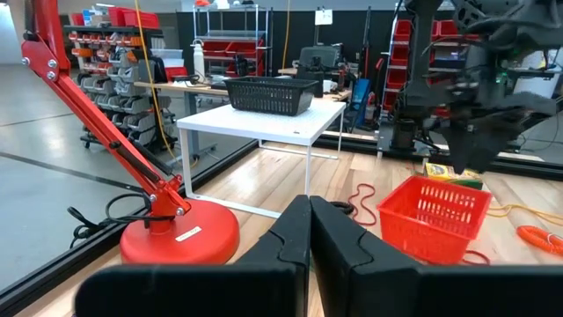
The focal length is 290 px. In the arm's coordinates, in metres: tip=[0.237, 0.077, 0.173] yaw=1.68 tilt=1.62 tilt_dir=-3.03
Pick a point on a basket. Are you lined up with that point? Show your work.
Basket: at (278, 96)
Going straight down, the gripper lands: below the image
Gap right in the image ≈ -0.020 m
Gap up in the image ≈ 0.402 m
Image right, in the arm's axes = (cos(yaw), sin(yaw)) = (cos(1.68), sin(1.68)) = (-0.109, 0.994)
Image up, in the arm's axes = (-sin(yaw), cos(yaw)) = (-0.994, -0.109)
Move = gap right × image right + gap up × image up = -0.020 × (-0.109, 0.994) + 0.402 × (-0.994, -0.109) = (-0.397, -0.064) m
Goal = tip + move = (0.237, 0.077) + (-0.397, -0.064) = (-0.160, 0.013) m
Length of the move = √((-0.397)² + (-0.064)²) = 0.402 m
Lined up (within 0.02 m)? 0.402 ≥ 0.02, so no
